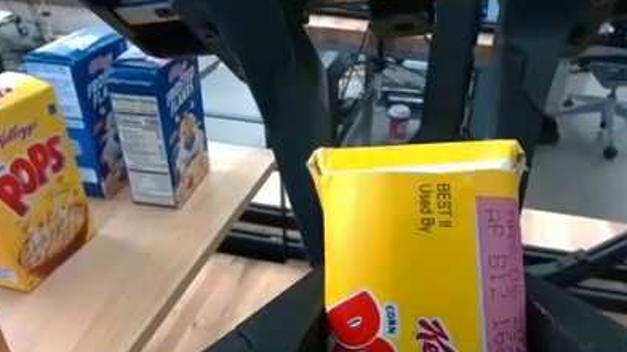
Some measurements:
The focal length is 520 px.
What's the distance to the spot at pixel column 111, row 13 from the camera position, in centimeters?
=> About 16 cm from the camera.
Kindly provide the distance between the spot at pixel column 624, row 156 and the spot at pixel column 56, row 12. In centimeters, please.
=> My estimate is 423 cm.
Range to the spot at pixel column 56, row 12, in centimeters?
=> Estimated at 438 cm.
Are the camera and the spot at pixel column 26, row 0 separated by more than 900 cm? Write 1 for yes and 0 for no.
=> 0
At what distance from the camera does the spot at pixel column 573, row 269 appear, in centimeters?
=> It's about 52 cm away.
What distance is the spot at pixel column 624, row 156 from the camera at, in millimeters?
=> The depth is 2465 mm.
